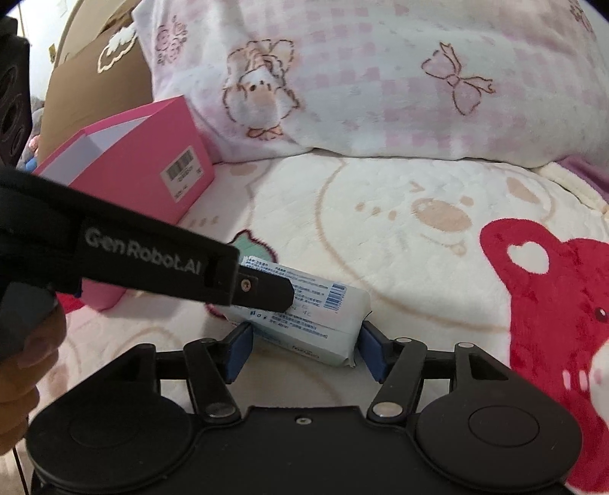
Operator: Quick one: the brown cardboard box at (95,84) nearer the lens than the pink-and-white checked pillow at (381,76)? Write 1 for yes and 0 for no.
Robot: 0
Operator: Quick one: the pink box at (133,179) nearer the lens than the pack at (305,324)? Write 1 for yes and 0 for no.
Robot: 0
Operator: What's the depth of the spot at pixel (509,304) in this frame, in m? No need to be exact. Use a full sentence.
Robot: Measured from the camera, the spot at pixel (509,304) is 0.14 m away.
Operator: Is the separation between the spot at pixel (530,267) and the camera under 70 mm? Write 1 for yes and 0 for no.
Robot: 0
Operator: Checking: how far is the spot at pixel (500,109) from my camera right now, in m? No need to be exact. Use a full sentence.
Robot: Looking through the camera, the spot at pixel (500,109) is about 0.19 m away.
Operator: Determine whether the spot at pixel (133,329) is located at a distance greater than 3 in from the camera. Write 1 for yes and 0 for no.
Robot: 1
